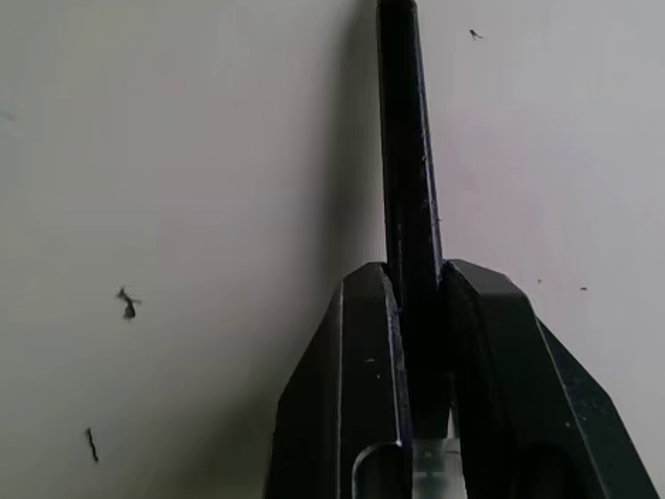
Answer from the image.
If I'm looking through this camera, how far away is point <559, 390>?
2.5 inches
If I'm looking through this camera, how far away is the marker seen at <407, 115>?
4.2 inches
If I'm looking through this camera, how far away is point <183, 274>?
4.1 inches
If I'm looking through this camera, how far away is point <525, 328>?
2.8 inches
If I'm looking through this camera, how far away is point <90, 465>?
3.5 inches
